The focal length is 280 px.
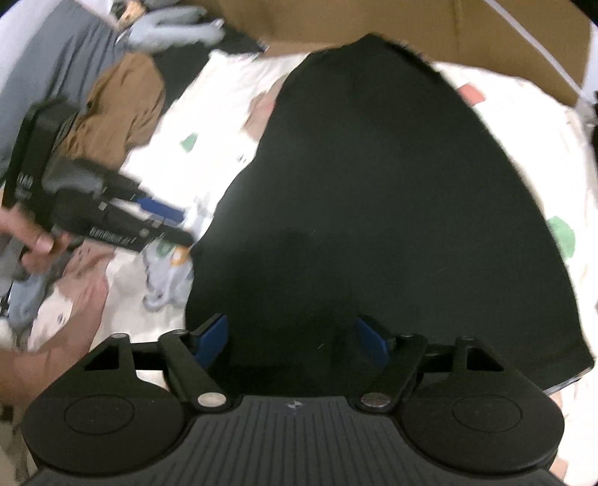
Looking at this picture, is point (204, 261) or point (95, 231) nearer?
point (95, 231)

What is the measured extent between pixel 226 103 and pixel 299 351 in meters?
0.454

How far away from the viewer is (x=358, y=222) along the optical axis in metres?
0.254

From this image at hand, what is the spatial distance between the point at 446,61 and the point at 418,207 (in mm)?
397

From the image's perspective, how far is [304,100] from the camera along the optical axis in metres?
0.357

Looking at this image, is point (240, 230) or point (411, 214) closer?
point (411, 214)

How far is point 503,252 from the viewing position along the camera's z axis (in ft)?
0.629

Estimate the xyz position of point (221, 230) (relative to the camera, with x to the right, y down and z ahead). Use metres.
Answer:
(-0.078, -0.024, 0.285)

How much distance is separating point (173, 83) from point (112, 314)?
507mm

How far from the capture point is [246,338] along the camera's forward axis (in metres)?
0.226

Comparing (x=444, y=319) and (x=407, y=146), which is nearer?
(x=444, y=319)

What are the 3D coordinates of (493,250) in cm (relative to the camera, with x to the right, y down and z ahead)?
(17.1, -0.2, 19.6)

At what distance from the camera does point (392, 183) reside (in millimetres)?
263

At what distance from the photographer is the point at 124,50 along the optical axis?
0.500m

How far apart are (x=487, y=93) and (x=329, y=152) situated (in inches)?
11.02

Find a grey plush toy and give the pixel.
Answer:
(168,26)

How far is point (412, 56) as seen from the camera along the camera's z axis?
0.307 meters

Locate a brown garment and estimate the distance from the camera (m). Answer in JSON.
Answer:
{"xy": [119, 104], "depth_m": 0.502}

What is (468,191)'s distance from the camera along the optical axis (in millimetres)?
227
